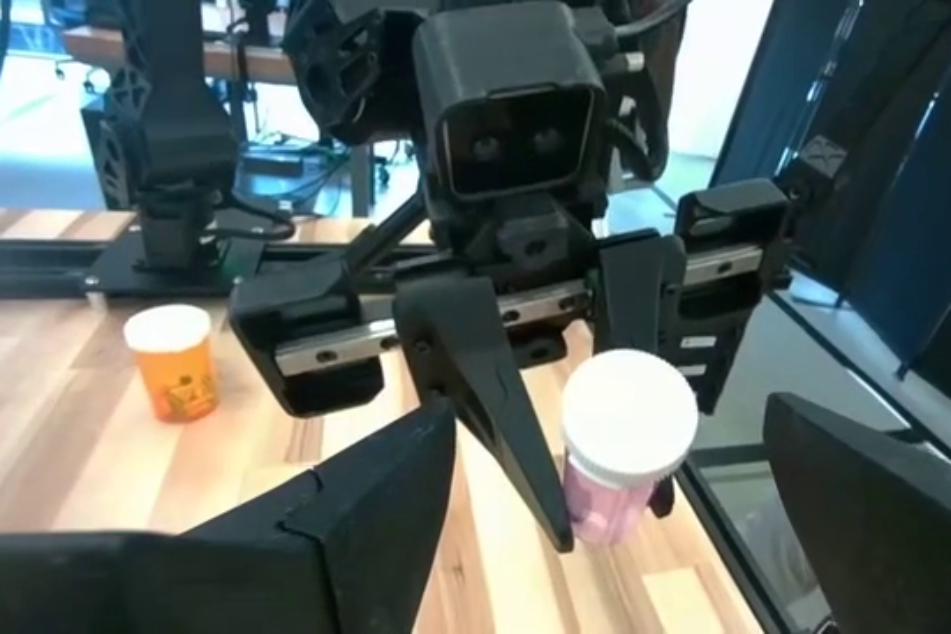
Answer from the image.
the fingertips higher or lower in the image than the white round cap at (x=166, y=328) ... lower
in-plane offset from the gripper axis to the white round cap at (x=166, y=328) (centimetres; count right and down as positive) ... -26, 7
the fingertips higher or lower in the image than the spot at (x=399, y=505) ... higher
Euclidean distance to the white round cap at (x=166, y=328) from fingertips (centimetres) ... 36
